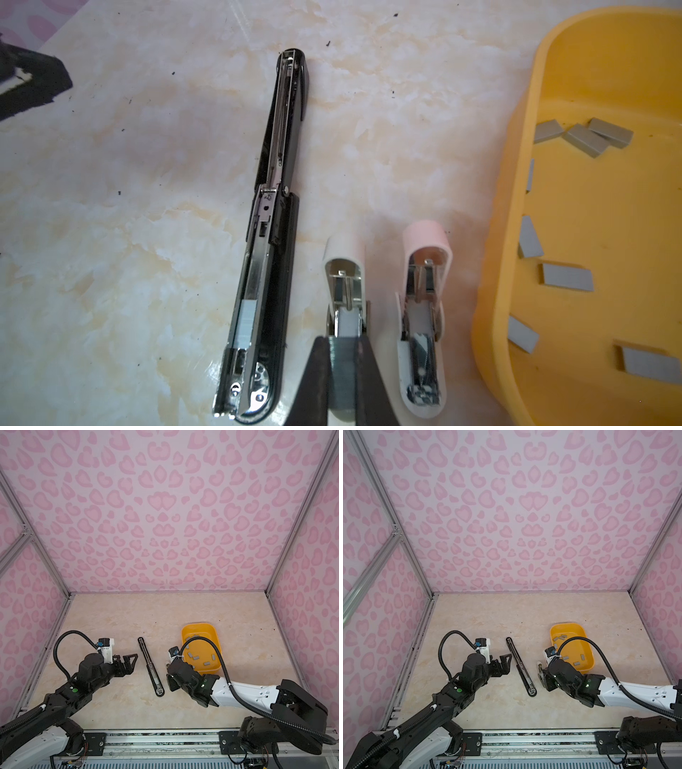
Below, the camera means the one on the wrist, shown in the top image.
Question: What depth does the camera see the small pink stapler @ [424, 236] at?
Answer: 4.5 inches

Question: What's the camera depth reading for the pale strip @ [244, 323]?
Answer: 5.9 inches

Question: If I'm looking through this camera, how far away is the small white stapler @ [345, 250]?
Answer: 4.5 inches

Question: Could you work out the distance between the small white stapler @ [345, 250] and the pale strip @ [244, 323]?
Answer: 3.4 inches

